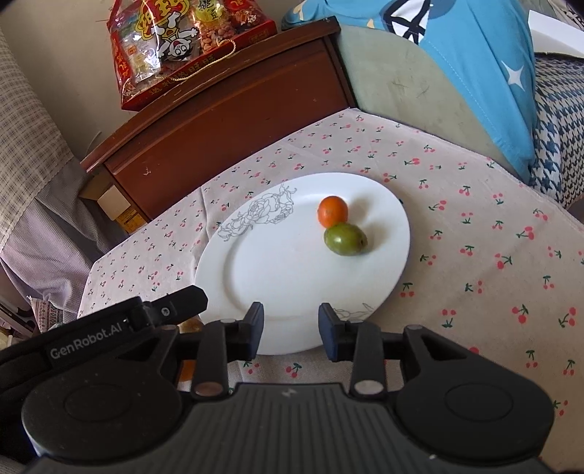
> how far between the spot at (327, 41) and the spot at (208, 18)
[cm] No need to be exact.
28
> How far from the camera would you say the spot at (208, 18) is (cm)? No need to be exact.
40
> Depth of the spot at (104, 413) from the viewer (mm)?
40
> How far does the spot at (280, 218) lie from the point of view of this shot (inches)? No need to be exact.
11
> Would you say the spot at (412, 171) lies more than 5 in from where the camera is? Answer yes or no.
yes
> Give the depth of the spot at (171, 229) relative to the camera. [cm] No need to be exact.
38
